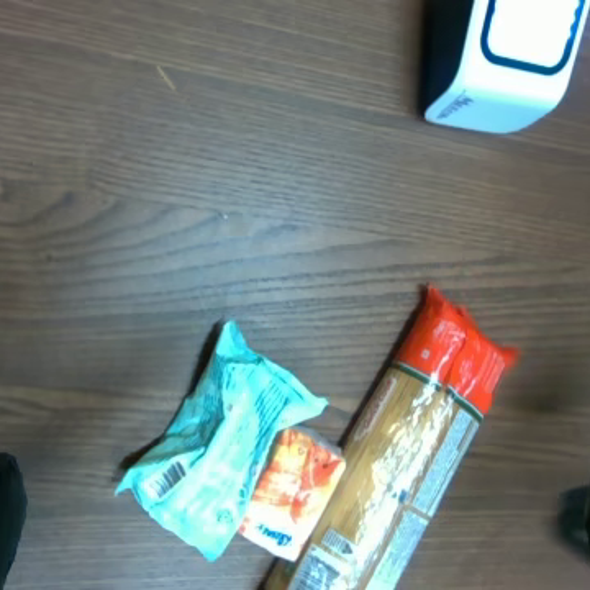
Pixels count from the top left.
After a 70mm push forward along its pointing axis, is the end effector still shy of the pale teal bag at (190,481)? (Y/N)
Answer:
Y
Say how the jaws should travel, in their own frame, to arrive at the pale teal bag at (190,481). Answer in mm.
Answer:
left: 65, down: 172 and forward: 171
